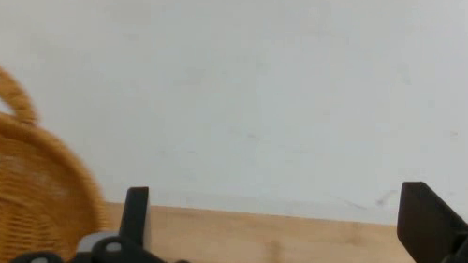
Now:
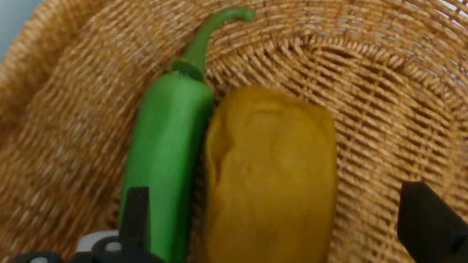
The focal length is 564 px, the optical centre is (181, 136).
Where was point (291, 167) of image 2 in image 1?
out of view
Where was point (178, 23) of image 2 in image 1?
out of view
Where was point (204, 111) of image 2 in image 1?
out of view
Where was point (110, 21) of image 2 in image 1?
out of view
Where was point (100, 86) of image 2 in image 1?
out of view
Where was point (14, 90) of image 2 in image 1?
out of view
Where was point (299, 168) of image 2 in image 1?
out of view
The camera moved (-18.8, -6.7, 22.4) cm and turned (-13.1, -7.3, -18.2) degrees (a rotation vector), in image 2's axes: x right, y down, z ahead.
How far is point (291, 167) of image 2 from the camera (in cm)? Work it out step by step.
Same point in image 1: out of view, so can't triangulate
Depth by eye: about 21.8 cm
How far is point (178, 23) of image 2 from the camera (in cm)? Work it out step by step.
Same point in image 1: out of view, so can't triangulate
Depth by eye: about 26.9 cm
